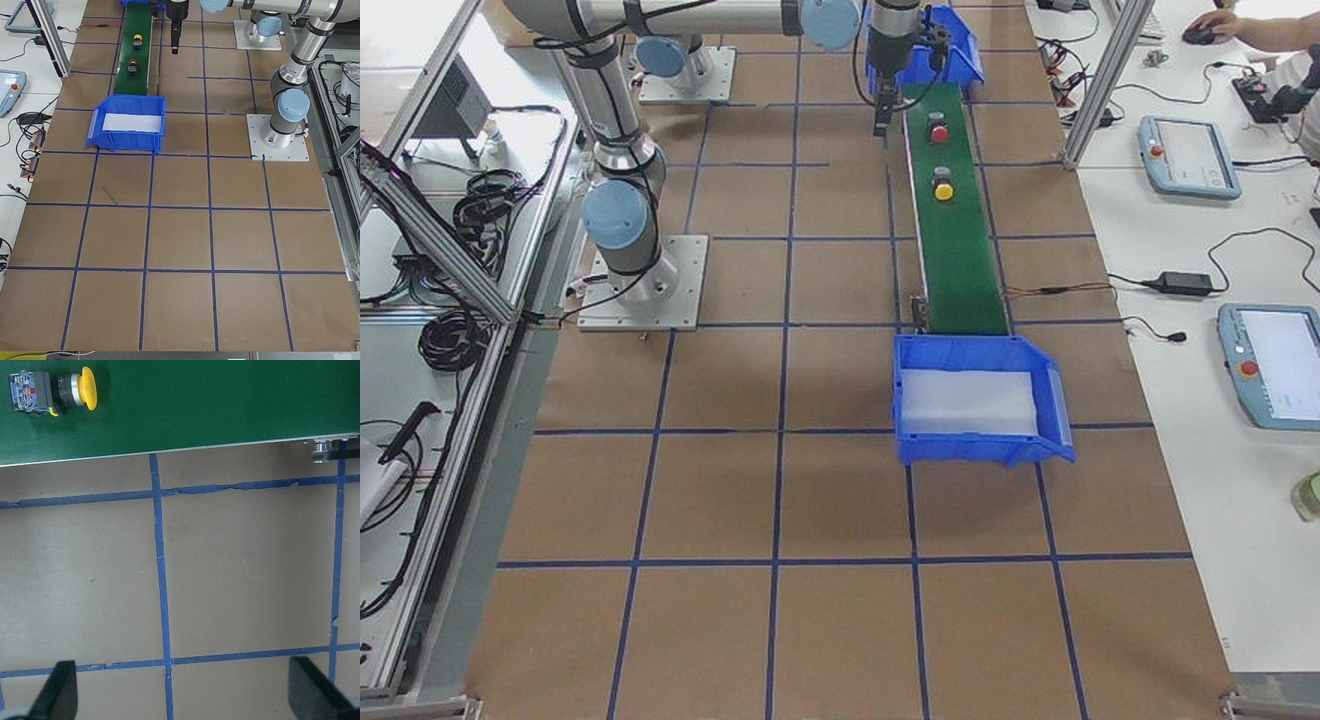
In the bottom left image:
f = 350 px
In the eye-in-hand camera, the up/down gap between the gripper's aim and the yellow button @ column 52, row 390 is 18.1 cm up.
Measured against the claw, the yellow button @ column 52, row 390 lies left.
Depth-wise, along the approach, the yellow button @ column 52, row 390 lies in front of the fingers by 19.8 cm.
